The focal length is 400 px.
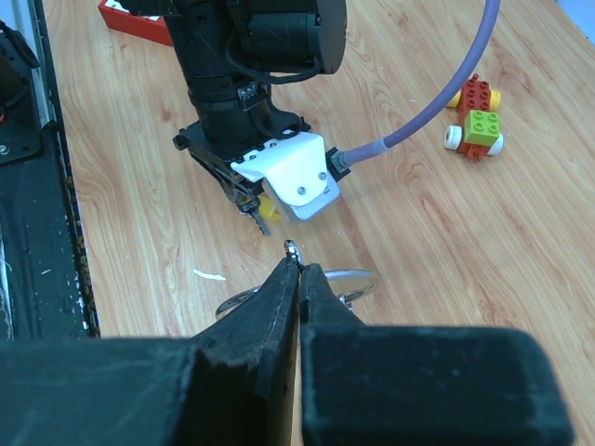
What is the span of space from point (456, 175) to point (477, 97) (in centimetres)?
10.0

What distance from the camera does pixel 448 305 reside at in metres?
0.393

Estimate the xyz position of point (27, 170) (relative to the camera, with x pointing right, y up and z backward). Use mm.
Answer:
(-297, 58, -450)

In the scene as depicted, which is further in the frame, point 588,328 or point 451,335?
point 588,328

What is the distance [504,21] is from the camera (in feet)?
1.830

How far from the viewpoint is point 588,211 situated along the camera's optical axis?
0.437 metres

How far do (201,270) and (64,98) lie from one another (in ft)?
0.933

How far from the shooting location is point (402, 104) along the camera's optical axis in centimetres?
49.4

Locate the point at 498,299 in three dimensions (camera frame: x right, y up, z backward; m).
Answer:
(0.206, -0.078, -0.396)

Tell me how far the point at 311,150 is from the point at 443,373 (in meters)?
0.256

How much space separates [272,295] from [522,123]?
49.7cm

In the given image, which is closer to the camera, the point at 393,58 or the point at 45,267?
the point at 45,267

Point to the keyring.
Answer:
[357, 277]

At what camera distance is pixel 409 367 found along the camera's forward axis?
3.2 cm

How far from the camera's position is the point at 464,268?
1.342 ft

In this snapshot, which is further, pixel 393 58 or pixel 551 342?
pixel 393 58

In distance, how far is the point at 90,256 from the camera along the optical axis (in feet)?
1.351

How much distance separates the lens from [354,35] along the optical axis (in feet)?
1.774
